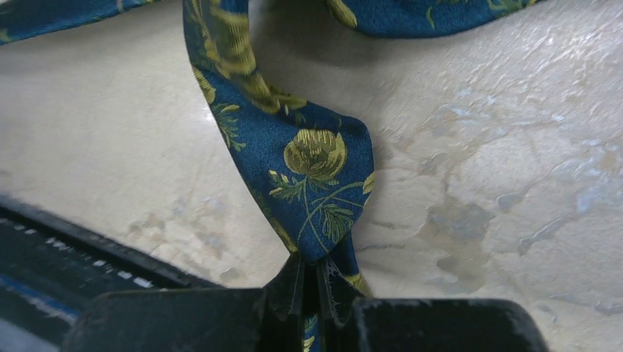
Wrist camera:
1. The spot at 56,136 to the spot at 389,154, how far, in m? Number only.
0.187
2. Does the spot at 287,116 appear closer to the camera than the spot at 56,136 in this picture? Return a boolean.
true
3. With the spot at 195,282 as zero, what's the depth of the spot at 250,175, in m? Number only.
-0.076
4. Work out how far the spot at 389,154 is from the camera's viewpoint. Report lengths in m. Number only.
0.130
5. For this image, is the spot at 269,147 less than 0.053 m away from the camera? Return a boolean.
false
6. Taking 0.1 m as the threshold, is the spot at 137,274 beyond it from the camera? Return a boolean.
true
